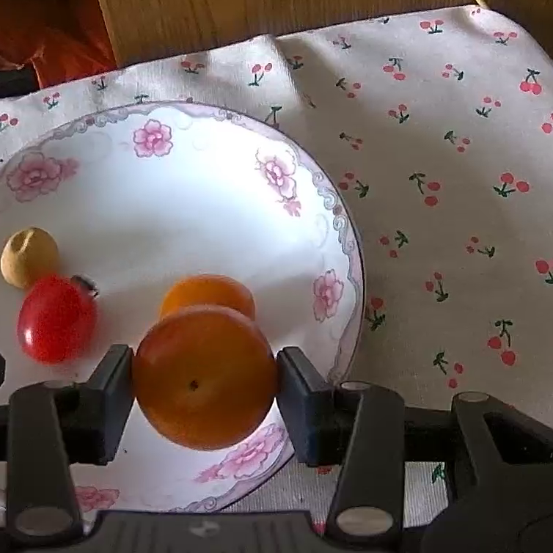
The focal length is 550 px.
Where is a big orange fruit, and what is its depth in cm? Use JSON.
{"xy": [204, 366], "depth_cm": 12.1}
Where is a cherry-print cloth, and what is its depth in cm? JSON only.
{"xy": [521, 277], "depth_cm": 19.5}
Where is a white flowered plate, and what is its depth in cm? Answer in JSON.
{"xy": [147, 194], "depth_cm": 24.5}
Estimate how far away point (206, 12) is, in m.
0.30
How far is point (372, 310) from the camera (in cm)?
19.6
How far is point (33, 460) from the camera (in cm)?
6.9
